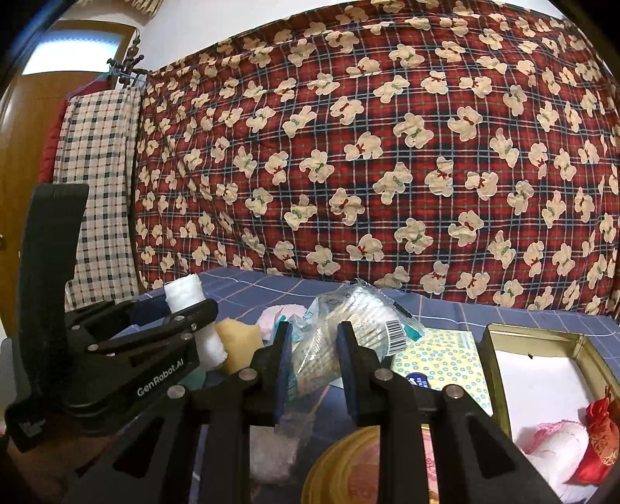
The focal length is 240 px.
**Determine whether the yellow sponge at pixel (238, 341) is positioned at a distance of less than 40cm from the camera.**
yes

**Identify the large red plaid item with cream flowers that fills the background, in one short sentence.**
It is a hanging patterned fabric, like a curtain or cover.

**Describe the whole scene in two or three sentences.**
A black robotic gripper reaches over a surface covered in blue checked fabric, which holds assorted small items, including a clear plastic package and an open gold-edged box. Behind it hangs a large patterned fabric, with a wooden door and more hanging cloth at the left.

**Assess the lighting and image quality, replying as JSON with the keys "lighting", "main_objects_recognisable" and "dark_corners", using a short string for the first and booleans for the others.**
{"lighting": "soft indoor light", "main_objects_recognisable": true, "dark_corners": true}

